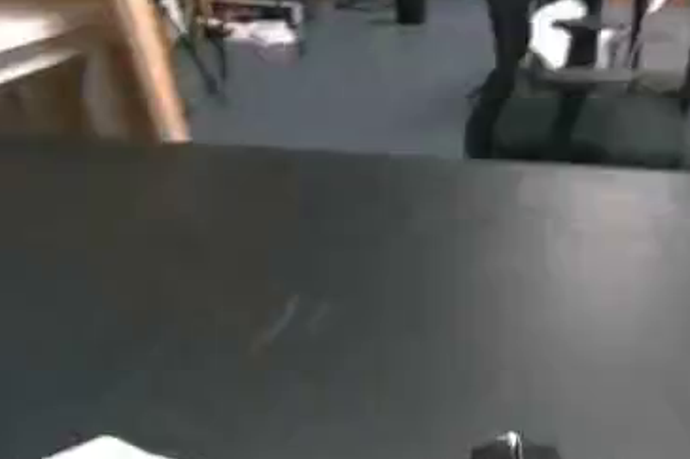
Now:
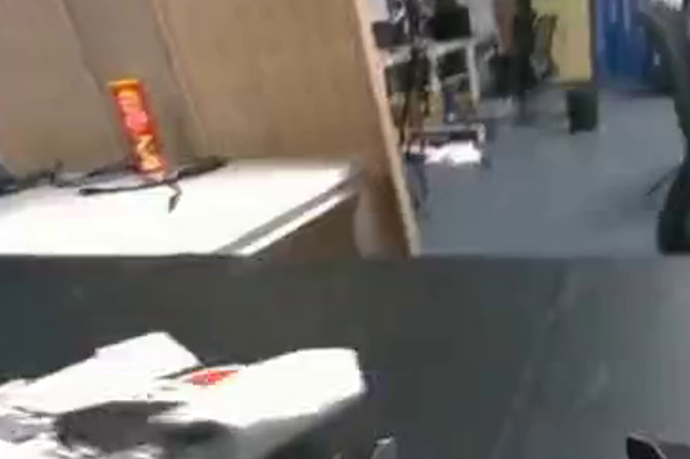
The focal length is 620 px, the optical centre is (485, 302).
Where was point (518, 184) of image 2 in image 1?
[334, 74]
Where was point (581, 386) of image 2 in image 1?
[251, 330]
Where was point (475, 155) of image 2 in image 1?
[288, 37]
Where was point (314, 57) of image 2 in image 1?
out of view
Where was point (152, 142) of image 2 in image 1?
out of view
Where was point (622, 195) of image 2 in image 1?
[444, 96]
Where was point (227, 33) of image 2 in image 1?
out of view
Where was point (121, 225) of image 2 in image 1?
out of view
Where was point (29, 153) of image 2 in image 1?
out of view
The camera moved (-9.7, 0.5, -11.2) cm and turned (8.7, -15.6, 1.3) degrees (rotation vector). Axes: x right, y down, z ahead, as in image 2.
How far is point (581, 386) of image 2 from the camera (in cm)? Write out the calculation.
Match in image 1: (251, 330)
Lens distortion: small
With the camera's turn undone = (251, 330) rotated by (-8.7, 15.6, -1.3) degrees = (429, 425)
Disparity in x = 429 - 581 = -152 px
Pixels from centre = 429 - 485 = -56 px
Depth = (focal length * move right - pixels from centre * move ahead) / disparity = (620 * (-9.7) - (-56) * (-11.2)) / (-152) = (-6014 - 627.2) / (-152) = -6641.2 / (-152) = 43.7 cm
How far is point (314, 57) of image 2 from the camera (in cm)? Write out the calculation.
Match in image 1: out of view, so can't triangulate
Depth by eye ~ 152.9 cm
